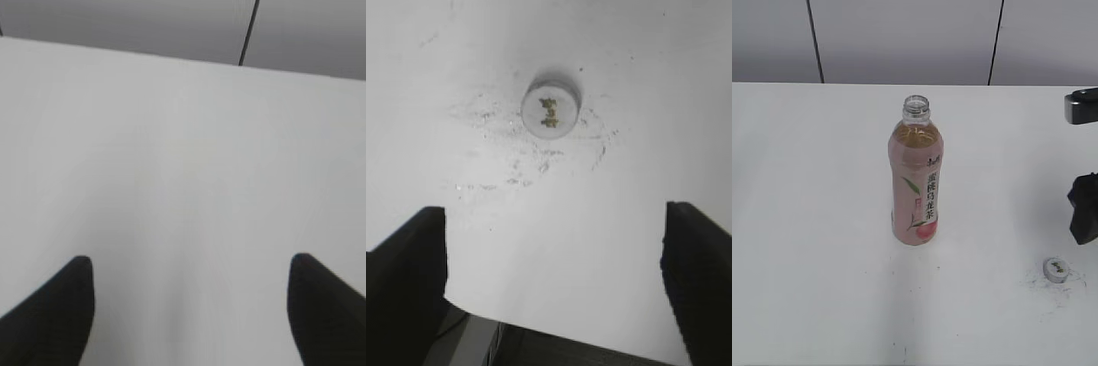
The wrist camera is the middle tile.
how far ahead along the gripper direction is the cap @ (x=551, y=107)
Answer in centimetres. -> About 9.6 centimetres.
